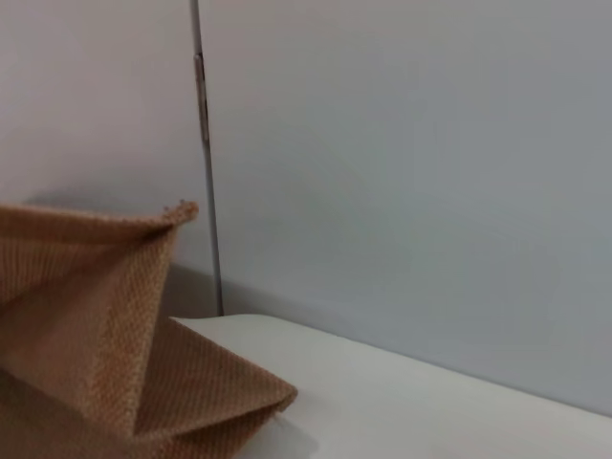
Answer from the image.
At what distance from the camera does the surface at [561, 257] appear?
27.5 centimeters
At what distance from the camera does the grey wall seen at [411, 172] appear?
28.5 centimeters
At what distance from the camera does the surface at [208, 170] appear?
33.5 centimeters
At what distance from the camera does the surface at [375, 367] appear?
33.3 centimeters
